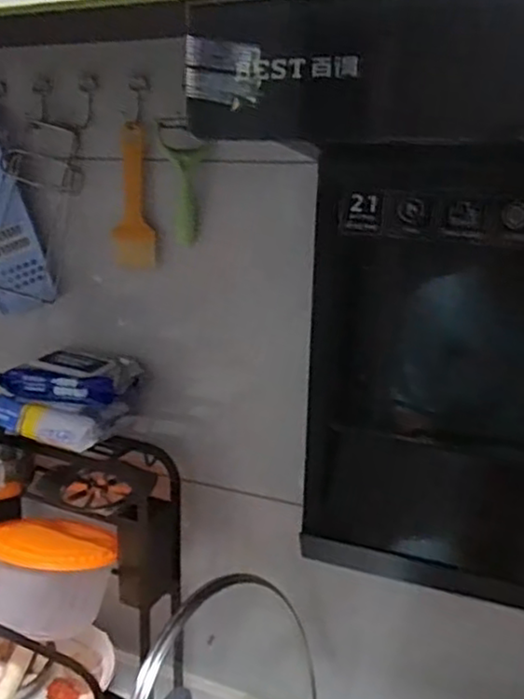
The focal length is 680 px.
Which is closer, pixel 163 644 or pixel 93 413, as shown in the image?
pixel 163 644

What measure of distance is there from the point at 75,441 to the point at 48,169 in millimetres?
333

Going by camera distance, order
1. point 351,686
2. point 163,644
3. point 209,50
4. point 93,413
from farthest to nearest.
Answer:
point 351,686 > point 93,413 > point 163,644 > point 209,50

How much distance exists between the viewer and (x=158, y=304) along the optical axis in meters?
0.858

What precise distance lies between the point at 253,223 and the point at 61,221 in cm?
24.4

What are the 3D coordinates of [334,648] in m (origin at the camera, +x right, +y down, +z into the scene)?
(0.112, 0.467, 1.097)

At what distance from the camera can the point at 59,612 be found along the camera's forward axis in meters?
0.831

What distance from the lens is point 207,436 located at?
3.061 ft

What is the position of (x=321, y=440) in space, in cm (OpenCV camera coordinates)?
(6.4, 9.8, 75.5)

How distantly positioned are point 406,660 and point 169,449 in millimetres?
511

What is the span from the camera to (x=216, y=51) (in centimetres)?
37.8

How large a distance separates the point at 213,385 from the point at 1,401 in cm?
26.9

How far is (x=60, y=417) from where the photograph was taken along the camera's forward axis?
2.598ft

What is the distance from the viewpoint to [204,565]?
0.995 meters

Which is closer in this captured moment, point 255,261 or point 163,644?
point 163,644

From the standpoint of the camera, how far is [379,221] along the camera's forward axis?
66.2cm

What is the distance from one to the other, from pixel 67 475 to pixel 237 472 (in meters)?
0.227

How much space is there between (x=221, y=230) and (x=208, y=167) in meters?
0.079

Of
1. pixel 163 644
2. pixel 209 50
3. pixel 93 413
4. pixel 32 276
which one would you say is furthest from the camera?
pixel 32 276

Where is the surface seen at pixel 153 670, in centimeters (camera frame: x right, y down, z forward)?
(-10.0, 29.3, 63.3)

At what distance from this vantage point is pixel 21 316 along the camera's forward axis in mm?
924

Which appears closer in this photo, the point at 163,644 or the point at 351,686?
the point at 163,644

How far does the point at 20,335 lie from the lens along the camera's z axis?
94.0 centimetres
